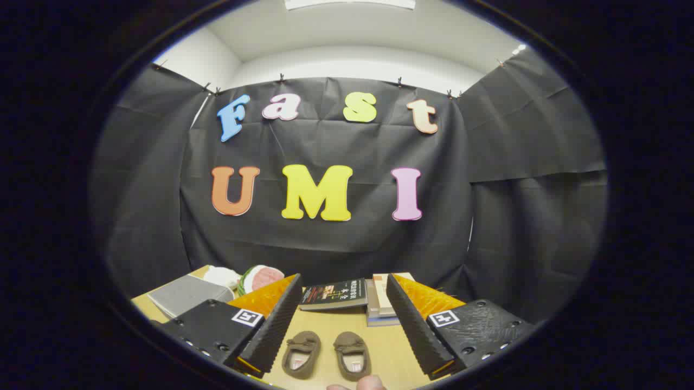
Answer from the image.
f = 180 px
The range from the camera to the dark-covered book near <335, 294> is 54.4 cm.
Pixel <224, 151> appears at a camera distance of 83.5 cm.
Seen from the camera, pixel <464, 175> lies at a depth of 86.4 cm.
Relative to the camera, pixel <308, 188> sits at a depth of 86.5 cm.
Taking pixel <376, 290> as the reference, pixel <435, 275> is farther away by 29.6 cm.
